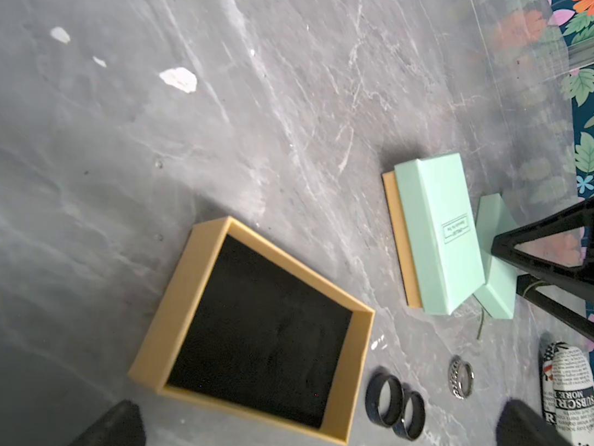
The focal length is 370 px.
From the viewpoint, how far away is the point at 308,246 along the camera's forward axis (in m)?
0.17

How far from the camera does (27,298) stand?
102 millimetres

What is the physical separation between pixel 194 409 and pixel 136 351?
27 millimetres

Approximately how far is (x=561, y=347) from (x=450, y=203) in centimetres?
25.5

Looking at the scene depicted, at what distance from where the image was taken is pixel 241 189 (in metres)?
0.15

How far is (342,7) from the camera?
20.1 cm

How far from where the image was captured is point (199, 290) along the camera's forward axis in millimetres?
109

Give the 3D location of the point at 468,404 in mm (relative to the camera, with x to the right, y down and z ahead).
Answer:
(117, 116, 246)

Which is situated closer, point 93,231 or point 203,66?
point 93,231

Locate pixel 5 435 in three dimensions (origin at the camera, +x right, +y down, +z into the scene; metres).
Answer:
(-0.070, 0.048, 0.098)

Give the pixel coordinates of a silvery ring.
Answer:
(463,377)

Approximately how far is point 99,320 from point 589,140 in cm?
79.4

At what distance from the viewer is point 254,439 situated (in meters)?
0.14

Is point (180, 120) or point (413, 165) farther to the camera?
point (413, 165)

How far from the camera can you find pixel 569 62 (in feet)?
2.13

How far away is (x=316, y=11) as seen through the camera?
0.19 meters

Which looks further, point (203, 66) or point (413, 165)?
point (413, 165)

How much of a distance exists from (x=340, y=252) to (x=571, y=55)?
75.7 cm
